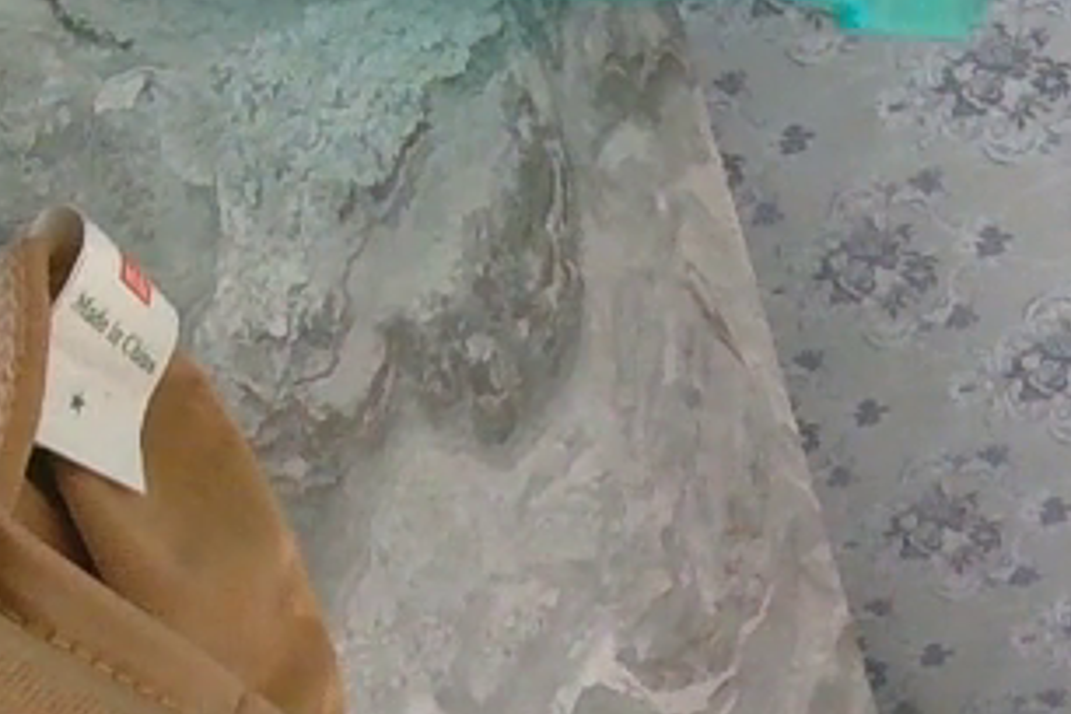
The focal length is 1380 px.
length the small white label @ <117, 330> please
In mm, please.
around 29 mm
